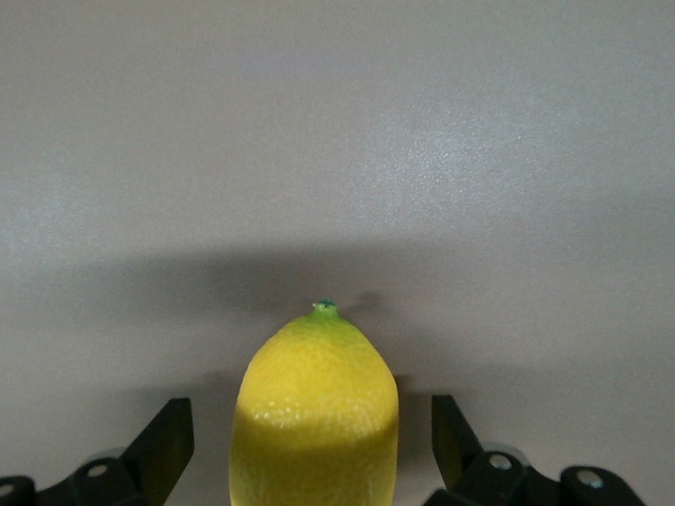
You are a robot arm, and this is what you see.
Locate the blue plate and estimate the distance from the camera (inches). I can't spot any blue plate.
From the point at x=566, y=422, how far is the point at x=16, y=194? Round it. 10 inches.
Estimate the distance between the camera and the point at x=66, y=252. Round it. 7 inches.
